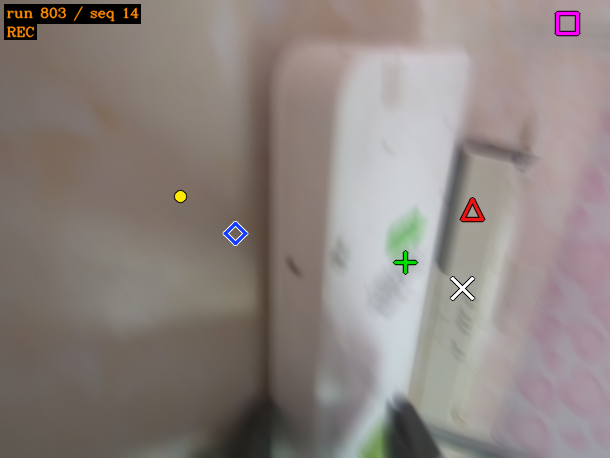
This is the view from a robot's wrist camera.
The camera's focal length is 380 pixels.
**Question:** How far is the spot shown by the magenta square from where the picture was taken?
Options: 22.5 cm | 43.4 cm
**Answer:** 22.5 cm

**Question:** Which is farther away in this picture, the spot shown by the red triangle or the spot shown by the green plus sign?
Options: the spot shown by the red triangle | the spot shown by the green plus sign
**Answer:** the spot shown by the red triangle

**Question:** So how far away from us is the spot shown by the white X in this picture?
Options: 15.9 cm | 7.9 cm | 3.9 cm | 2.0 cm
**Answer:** 15.9 cm

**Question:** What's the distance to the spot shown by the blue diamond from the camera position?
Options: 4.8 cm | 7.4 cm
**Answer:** 7.4 cm

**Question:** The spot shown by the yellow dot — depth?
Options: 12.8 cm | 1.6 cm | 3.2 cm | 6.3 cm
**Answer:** 6.3 cm

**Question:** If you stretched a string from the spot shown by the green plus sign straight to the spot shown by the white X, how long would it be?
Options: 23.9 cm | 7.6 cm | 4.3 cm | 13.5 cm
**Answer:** 7.6 cm

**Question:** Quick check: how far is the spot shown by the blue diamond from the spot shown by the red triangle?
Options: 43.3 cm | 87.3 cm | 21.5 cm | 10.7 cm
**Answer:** 10.7 cm

